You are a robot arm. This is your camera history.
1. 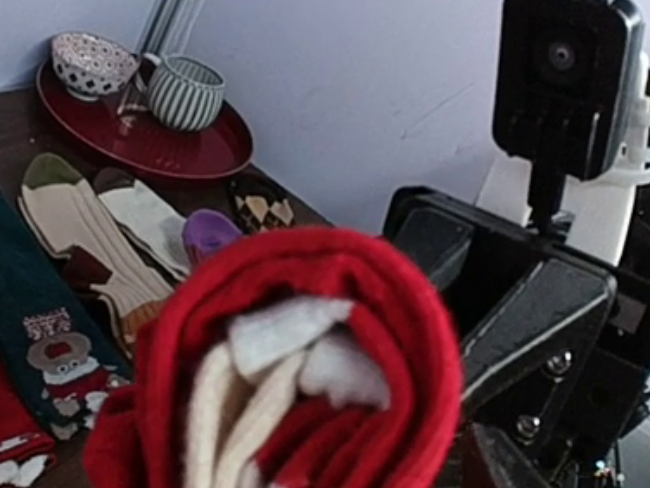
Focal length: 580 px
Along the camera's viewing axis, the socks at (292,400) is 2.6 in out.
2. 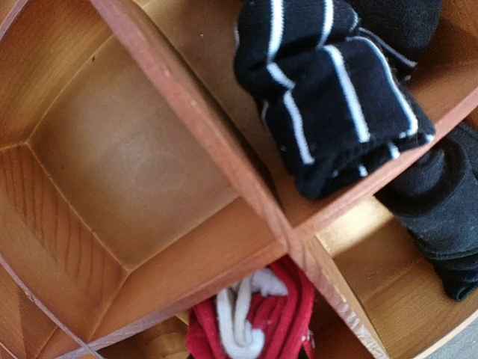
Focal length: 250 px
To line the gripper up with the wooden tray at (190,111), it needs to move 0.4 in left.
